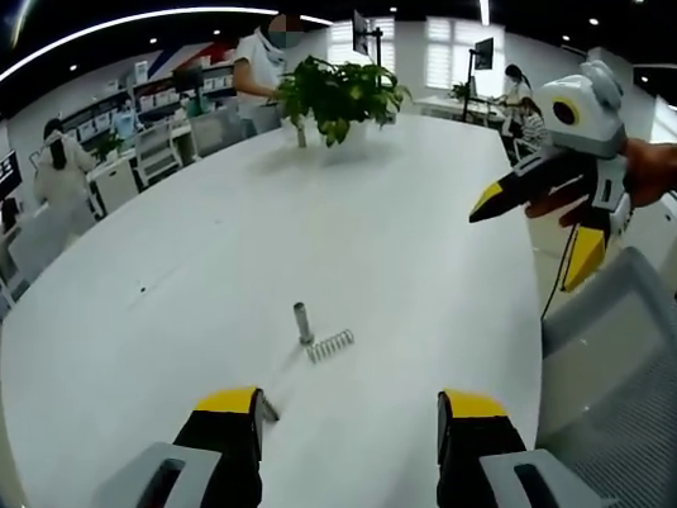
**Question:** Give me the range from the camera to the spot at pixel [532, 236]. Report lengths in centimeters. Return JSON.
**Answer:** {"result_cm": 180.7}

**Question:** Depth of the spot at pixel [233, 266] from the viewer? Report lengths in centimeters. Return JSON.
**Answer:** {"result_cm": 40.2}

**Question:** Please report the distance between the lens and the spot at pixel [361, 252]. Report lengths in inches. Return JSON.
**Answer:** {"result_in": 16.1}

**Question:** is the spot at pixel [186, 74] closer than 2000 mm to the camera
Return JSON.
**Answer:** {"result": false}

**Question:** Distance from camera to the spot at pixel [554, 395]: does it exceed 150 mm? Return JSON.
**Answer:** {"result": true}

